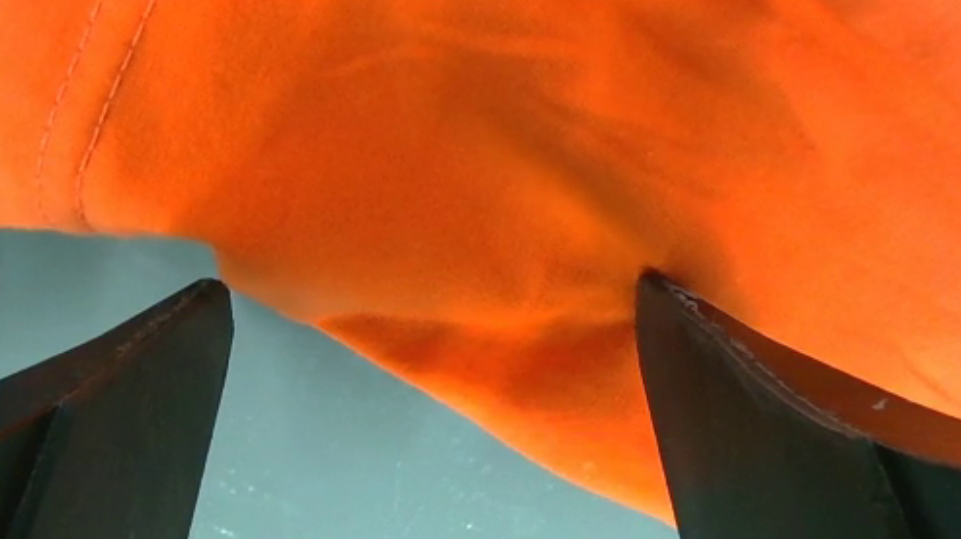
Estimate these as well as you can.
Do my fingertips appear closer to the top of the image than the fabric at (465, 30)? no
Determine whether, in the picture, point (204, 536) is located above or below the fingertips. below
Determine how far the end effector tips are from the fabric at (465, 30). 0.056 m
